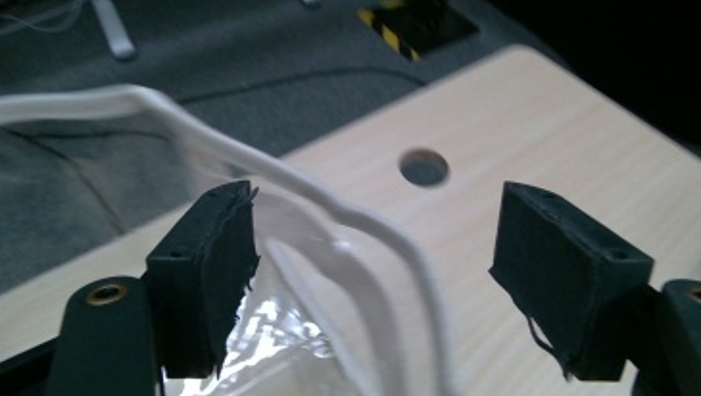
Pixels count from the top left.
Prompt: For this photo, is pixel <381, 337> or pixel <227, 47> closer to the camera?
Response: pixel <381, 337>

Prompt: Pixel <327, 297> is how far from the camera? Use inches.
Response: 13.1

Prompt: Estimate depth: pixel <102, 20>. Use inches.
Response: 59.7

Prompt: Measure how far pixel <338, 339> and pixel <381, 337> are from each other. Use inches.
Response: 1.3

Prompt: Is pixel <338, 339> nearer to the camera than pixel <141, 375>, or the other way round?
Response: pixel <141, 375>

